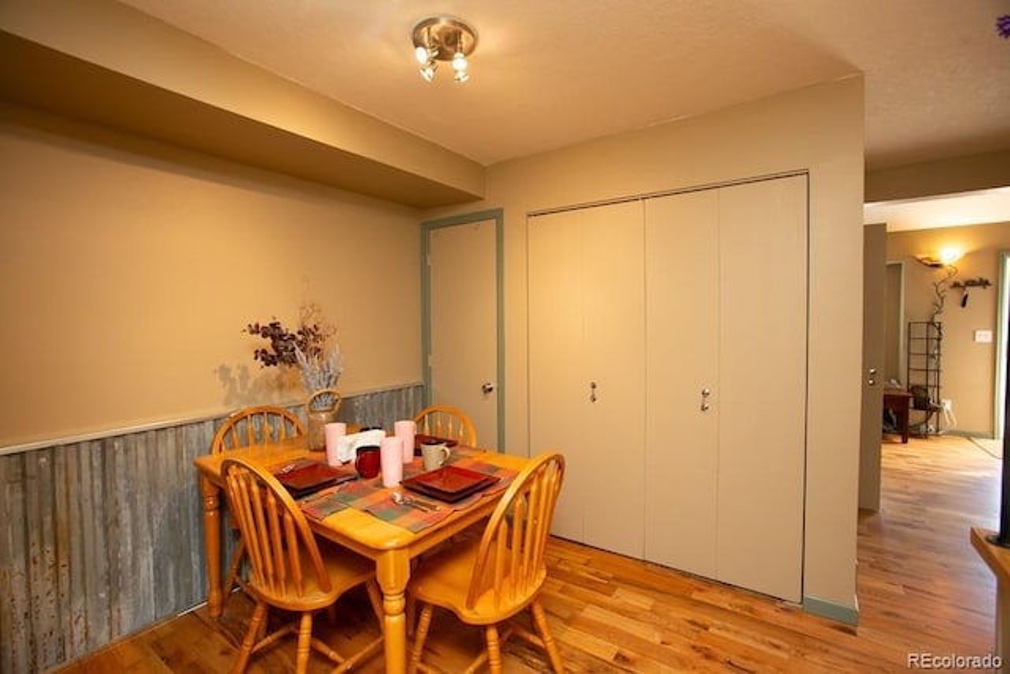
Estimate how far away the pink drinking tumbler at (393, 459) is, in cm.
167.4
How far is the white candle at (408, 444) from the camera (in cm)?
194.4
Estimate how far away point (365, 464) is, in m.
1.74
